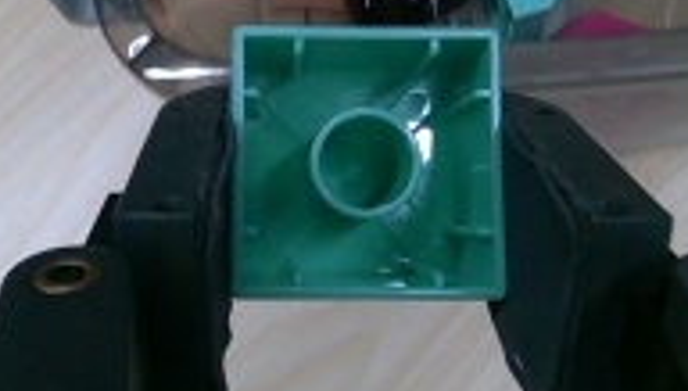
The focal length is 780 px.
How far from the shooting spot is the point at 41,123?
312 mm

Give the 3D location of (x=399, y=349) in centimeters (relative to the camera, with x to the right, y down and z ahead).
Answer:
(1.9, 5.3, 27.9)

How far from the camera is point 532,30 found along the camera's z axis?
0.278 m

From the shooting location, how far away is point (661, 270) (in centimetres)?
7.7

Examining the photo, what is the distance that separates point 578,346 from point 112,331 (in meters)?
0.045

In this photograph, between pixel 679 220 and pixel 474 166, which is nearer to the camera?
pixel 474 166

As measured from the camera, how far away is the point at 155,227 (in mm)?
73

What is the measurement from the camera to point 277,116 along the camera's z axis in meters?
0.099

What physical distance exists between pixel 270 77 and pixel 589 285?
0.046 meters

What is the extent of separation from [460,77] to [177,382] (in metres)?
0.051

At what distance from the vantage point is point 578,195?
0.257 feet

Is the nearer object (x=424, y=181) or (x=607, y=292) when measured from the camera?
(x=607, y=292)

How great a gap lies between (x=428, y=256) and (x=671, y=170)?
21.5cm

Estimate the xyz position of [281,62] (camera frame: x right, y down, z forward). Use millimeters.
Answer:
(-8, -17, 97)

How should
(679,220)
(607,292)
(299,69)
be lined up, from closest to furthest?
(607,292) < (299,69) < (679,220)

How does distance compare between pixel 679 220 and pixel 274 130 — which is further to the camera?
pixel 679 220

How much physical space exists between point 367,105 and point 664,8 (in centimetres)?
23.7

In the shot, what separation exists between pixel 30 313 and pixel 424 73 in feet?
0.190

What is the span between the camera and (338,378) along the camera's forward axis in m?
0.279

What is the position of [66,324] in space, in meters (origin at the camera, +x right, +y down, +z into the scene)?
(-0.023, 0.010, 0.063)

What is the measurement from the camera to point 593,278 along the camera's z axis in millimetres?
76

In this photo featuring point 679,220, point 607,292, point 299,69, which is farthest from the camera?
point 679,220

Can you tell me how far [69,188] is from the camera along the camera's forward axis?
30.4 cm
